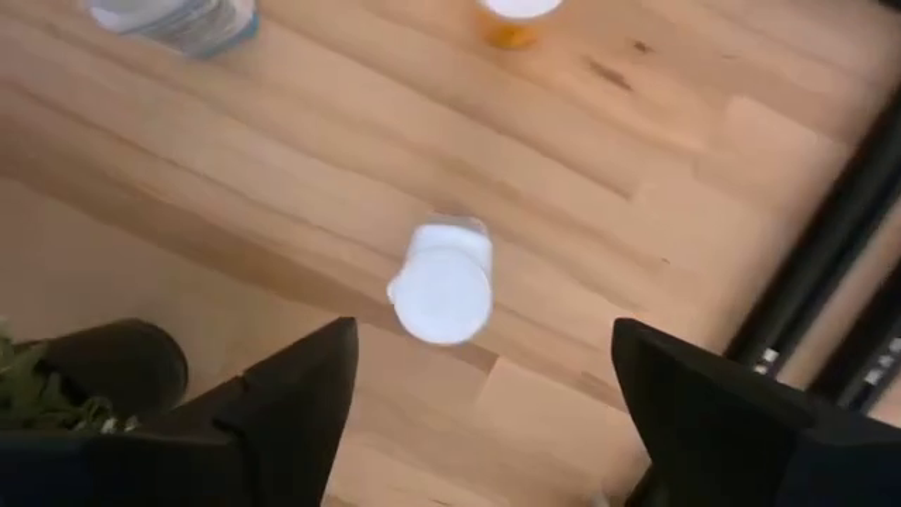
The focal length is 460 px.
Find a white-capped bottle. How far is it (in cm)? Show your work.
Pixel: (444, 283)
Edges: (392, 279), (492, 279)
Apparent size = 492 - 392 = 100 px
Real size: about 3.8 cm
Distance = focal length * real size / apparent size = 460 * 3.8 / 100 = 17.5 cm
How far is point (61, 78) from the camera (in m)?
0.25
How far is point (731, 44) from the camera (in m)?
0.23
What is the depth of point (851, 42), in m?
0.23
